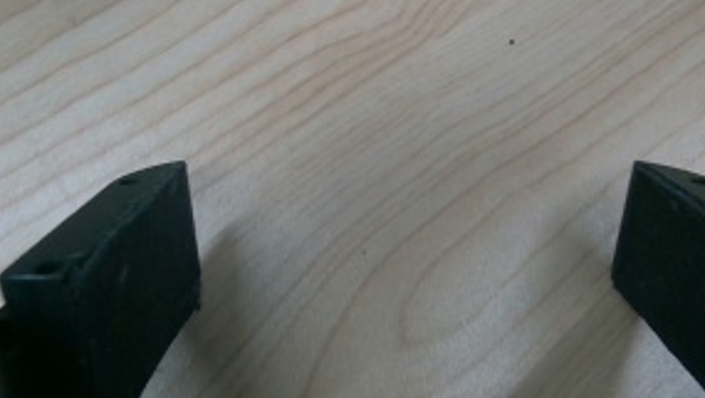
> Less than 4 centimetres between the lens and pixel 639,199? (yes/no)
No.
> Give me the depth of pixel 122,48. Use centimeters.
12.2
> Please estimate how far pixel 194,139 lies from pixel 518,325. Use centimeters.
7.4
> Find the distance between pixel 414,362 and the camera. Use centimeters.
9.5
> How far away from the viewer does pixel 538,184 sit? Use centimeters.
10.7
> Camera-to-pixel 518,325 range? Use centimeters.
9.7
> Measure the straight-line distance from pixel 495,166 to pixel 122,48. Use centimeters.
8.6
